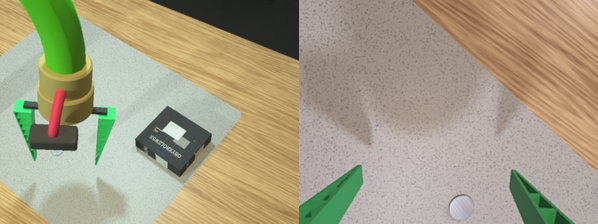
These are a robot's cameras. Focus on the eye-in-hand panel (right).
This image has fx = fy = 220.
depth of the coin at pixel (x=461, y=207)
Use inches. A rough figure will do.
roughly 8 in
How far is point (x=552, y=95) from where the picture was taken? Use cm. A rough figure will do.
roughly 21 cm
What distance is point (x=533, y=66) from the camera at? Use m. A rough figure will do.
roughly 0.20 m
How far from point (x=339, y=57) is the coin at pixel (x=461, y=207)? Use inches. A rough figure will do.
roughly 6 in
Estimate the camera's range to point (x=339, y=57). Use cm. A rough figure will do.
roughly 17 cm
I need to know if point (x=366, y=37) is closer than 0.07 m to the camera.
no
